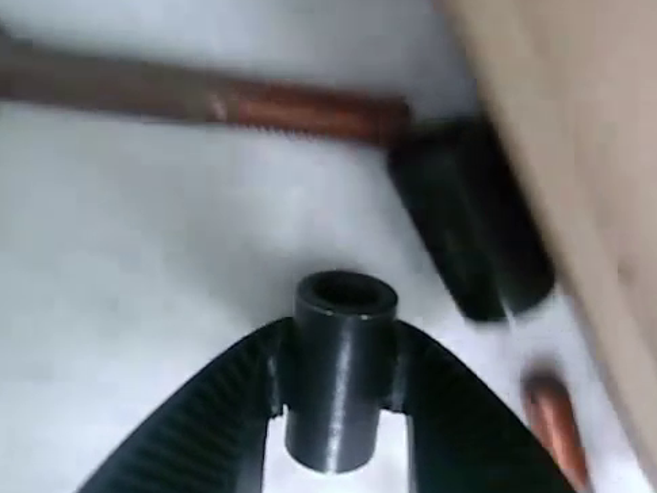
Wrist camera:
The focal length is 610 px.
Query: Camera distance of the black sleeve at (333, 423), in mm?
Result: Around 119 millimeters.
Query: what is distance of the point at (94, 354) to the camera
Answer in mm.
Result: The depth is 137 millimeters.
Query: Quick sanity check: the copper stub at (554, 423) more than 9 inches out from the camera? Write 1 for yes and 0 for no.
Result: 0
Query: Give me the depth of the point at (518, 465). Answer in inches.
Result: Around 3.5 inches.
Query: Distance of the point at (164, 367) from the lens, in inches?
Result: Somewhere near 5.4 inches.
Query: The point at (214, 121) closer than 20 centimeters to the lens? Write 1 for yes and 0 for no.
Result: 1
